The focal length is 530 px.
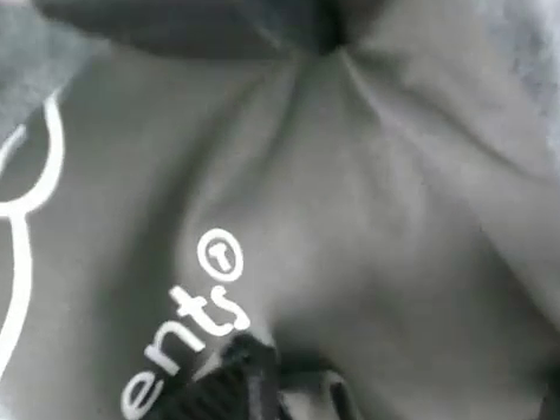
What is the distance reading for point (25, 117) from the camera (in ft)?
0.42

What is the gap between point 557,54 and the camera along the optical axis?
0.10 metres

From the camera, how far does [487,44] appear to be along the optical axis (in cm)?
10.6

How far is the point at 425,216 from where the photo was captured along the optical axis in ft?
0.41

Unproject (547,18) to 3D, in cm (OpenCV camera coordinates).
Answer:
(5.1, -3.7, 10.1)

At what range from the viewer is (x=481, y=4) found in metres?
0.10

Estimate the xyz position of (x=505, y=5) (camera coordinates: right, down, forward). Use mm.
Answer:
(43, -39, 101)

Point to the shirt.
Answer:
(371,210)

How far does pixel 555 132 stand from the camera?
112mm

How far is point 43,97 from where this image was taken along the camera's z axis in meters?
0.13

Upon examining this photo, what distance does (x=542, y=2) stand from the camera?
10.0 cm
